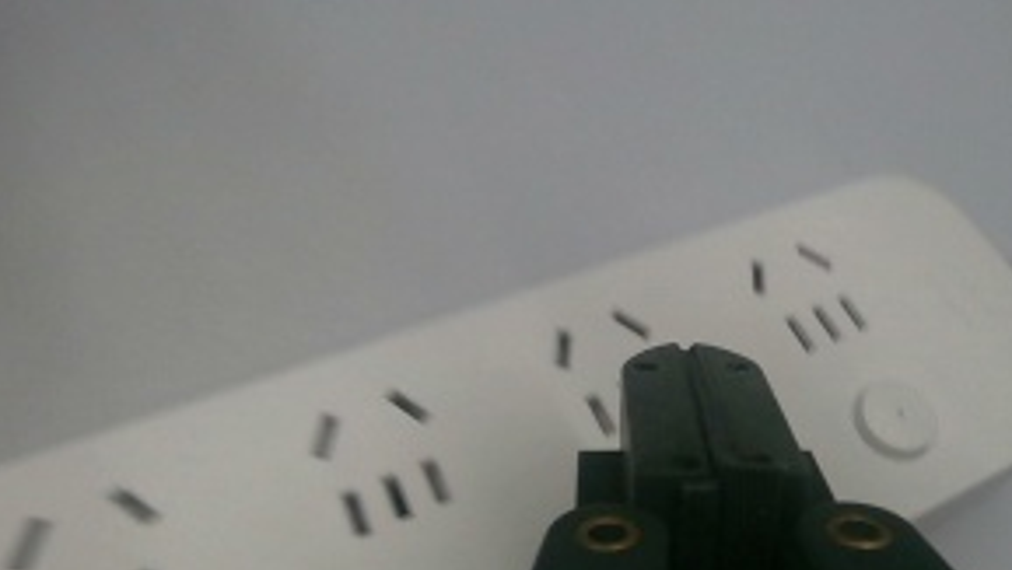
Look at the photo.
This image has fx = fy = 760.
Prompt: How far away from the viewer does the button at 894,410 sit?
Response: 13.6 cm

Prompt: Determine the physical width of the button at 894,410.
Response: 1.5 cm

